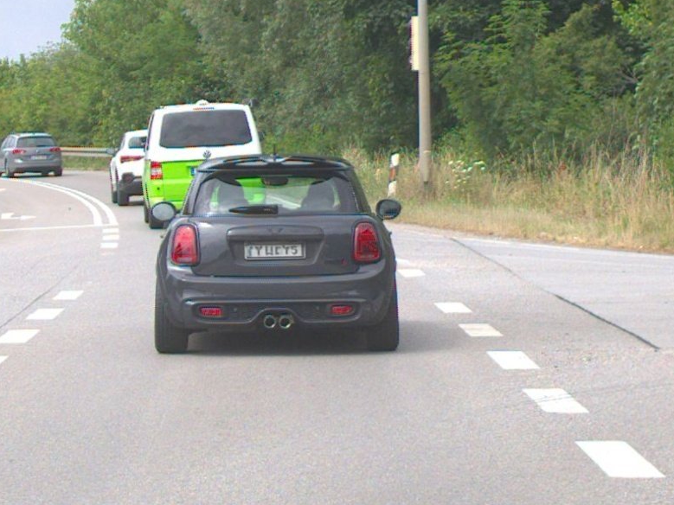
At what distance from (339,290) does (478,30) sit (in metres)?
37.9

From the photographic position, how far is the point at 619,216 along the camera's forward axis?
142ft

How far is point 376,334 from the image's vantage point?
20035 millimetres

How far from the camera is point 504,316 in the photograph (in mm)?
25181

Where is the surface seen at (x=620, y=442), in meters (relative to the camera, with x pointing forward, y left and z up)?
(15.14, -1.44, -0.96)

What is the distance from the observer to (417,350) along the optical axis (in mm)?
20423

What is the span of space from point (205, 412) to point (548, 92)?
30924 mm

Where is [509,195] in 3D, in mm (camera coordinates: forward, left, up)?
(46195, -2669, 874)

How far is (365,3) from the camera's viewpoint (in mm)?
60546

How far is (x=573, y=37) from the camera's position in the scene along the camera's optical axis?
5259 cm

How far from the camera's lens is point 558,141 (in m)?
47.2

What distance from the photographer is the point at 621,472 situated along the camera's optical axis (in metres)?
13.9

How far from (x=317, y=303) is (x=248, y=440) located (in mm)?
4724

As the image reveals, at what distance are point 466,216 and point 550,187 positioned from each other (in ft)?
10.8

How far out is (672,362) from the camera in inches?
789

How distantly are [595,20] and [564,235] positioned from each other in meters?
12.9

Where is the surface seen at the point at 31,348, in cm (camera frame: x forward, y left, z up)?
(2210, 228, -71)
